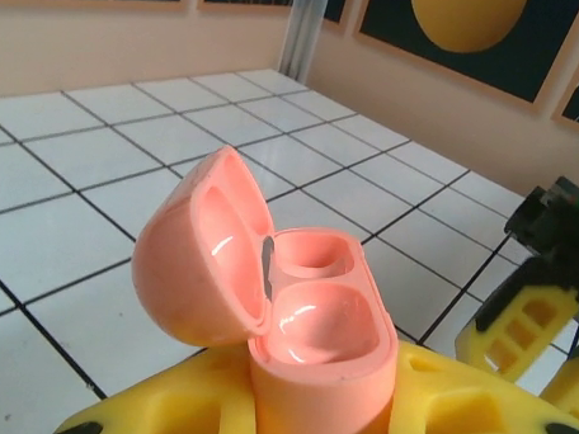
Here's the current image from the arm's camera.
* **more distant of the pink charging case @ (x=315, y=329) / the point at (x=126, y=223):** the point at (x=126, y=223)
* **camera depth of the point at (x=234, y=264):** 78 millimeters
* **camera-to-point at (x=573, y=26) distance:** 645 millimeters
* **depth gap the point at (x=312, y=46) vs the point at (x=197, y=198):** 817 millimeters
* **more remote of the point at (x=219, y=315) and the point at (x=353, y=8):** the point at (x=353, y=8)
